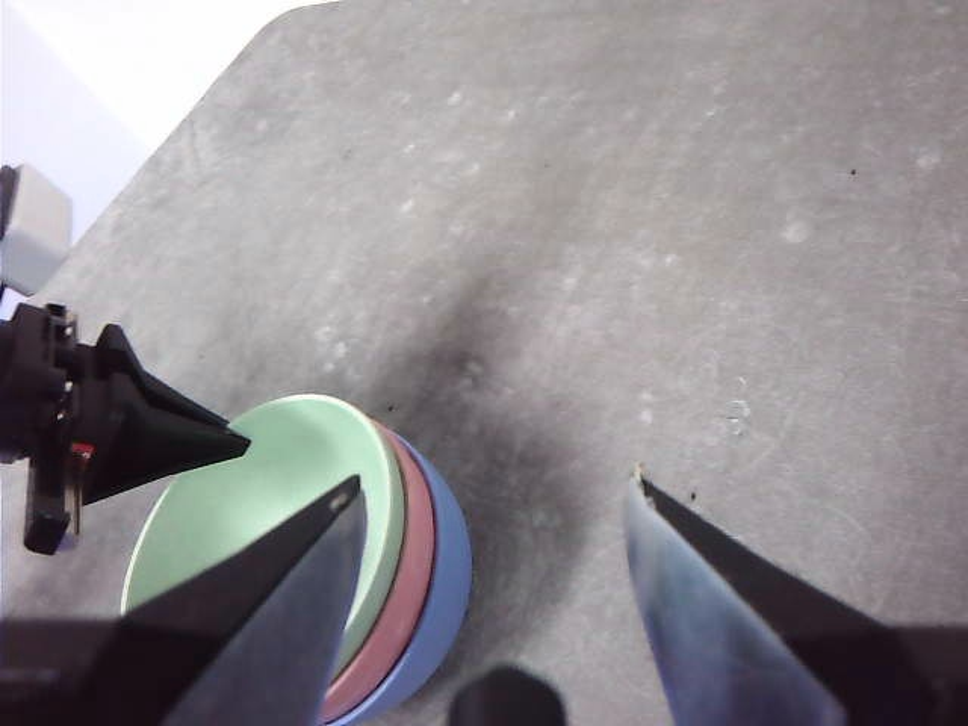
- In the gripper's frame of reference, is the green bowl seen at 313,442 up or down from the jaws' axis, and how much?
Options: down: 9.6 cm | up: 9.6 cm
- down: 9.6 cm
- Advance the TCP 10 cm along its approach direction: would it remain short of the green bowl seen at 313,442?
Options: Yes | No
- Yes
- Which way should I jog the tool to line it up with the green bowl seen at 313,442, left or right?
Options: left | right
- left
